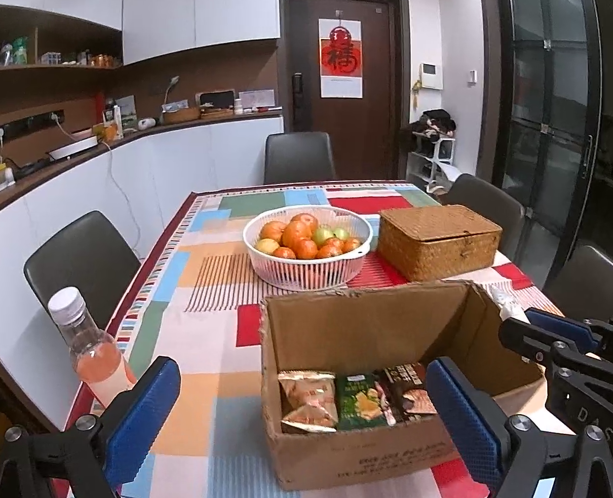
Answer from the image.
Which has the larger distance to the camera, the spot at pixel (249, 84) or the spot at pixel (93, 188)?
The spot at pixel (249, 84)
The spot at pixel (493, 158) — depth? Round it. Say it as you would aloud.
One hundred sixty-six centimetres
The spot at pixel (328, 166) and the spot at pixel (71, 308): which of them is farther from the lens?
The spot at pixel (328, 166)
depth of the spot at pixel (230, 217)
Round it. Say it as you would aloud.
Eighty-eight centimetres
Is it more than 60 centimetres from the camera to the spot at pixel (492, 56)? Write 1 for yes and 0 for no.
1
